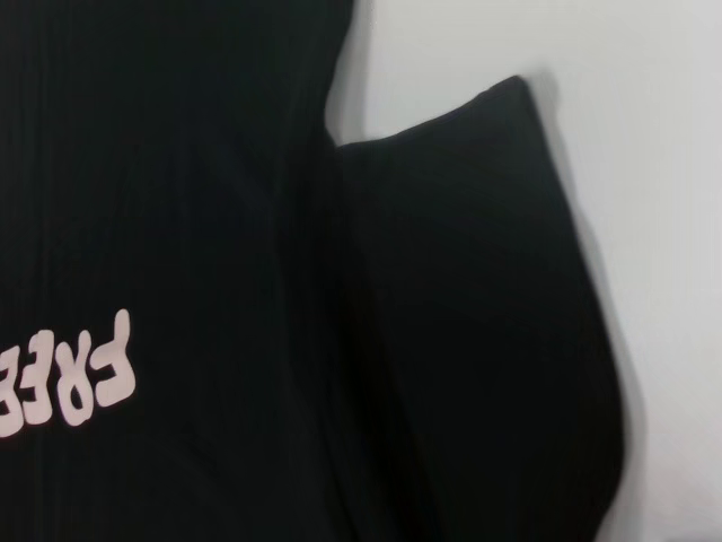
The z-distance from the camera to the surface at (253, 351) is 0.287 m.
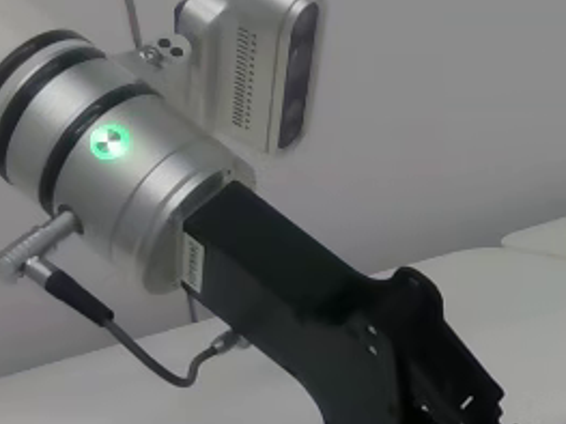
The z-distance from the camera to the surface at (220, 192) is 0.465 m.
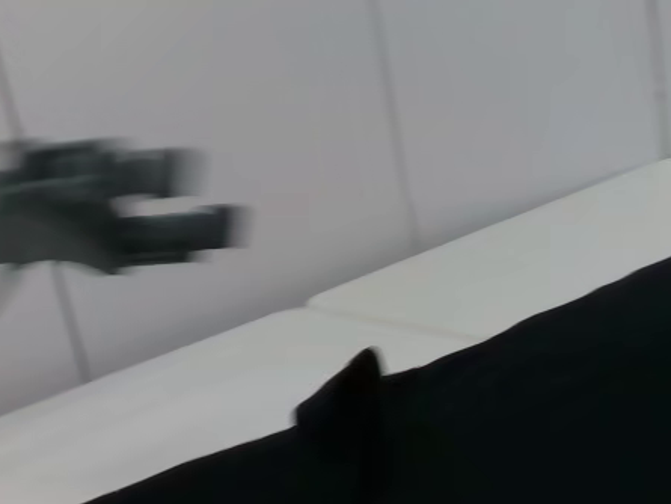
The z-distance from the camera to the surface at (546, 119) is 1.100 m.
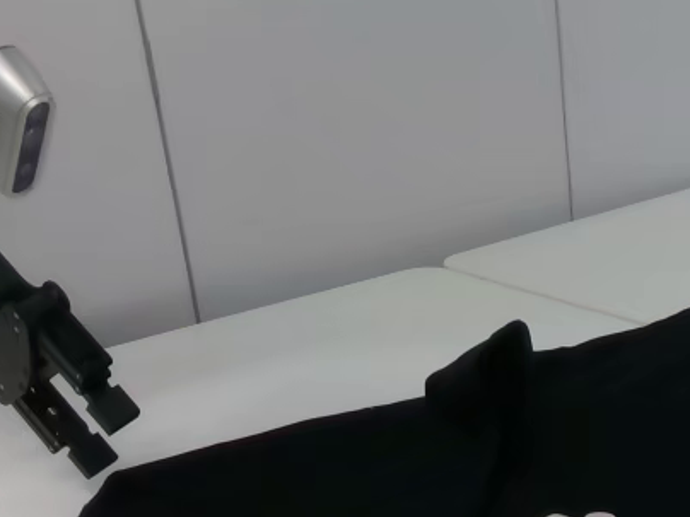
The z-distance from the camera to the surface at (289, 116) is 0.900 m.
